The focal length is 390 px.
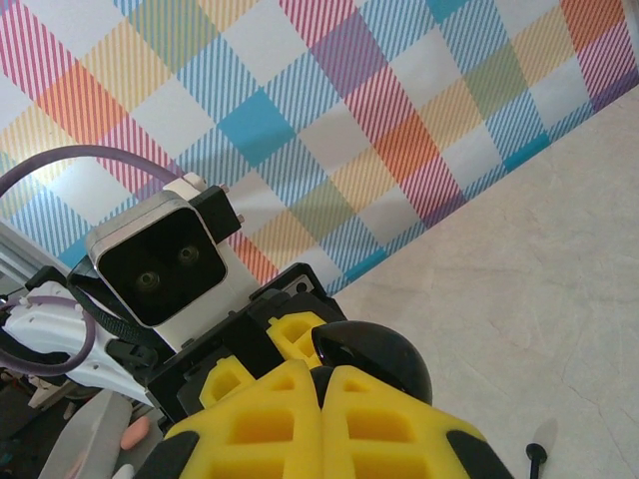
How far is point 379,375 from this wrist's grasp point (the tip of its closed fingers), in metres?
0.020

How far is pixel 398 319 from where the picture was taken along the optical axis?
21.81 inches

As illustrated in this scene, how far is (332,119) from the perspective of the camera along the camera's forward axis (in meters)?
0.611

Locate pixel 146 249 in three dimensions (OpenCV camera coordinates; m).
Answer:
(-0.062, 0.003, 0.144)

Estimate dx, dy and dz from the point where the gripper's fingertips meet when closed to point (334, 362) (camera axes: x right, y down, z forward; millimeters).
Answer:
(5, 4, 33)

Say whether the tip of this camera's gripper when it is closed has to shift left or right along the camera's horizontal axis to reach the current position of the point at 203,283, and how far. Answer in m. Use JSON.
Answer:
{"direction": "left", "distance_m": 0.048}

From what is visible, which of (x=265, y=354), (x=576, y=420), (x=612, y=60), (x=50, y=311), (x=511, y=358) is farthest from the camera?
(x=612, y=60)

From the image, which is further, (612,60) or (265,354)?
(612,60)

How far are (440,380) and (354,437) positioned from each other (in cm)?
41.8

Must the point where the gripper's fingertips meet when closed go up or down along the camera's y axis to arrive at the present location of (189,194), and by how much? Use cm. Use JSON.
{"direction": "up", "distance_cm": 5.6}

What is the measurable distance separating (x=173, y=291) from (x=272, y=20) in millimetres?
502

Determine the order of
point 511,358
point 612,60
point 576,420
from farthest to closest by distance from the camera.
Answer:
point 612,60 > point 511,358 > point 576,420

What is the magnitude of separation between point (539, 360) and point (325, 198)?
39.5cm

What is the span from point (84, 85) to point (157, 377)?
0.528m

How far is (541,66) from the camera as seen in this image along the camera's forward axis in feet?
2.062

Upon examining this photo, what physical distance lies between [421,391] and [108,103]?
60.2 centimetres

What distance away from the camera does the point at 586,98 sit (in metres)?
0.667

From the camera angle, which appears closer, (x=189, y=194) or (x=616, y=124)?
(x=189, y=194)

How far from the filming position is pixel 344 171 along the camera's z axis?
0.652 meters

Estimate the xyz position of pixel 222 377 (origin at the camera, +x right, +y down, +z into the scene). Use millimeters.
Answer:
(-35, 51, 146)

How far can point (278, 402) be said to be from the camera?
0.238ft

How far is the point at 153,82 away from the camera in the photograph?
549mm

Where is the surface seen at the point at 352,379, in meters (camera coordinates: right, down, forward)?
(0.008, 0.029, 0.082)

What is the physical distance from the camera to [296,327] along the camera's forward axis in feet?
0.516

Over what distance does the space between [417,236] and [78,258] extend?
0.592 meters

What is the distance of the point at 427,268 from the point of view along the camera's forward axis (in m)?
0.592

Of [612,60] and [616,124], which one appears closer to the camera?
[616,124]
